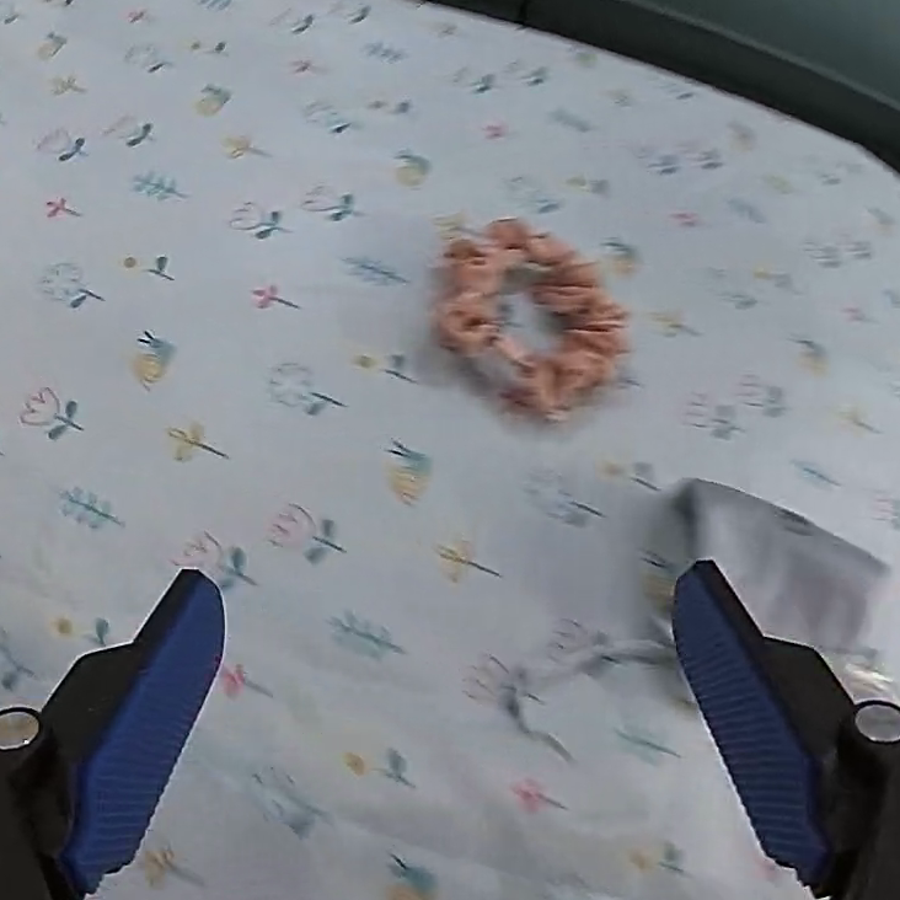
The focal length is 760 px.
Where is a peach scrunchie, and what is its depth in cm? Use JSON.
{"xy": [546, 385], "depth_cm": 26.9}
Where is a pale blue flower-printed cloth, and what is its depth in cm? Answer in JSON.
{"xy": [20, 285], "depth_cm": 25.5}
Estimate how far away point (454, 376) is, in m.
0.275
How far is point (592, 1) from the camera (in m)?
0.687
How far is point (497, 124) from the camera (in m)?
0.344
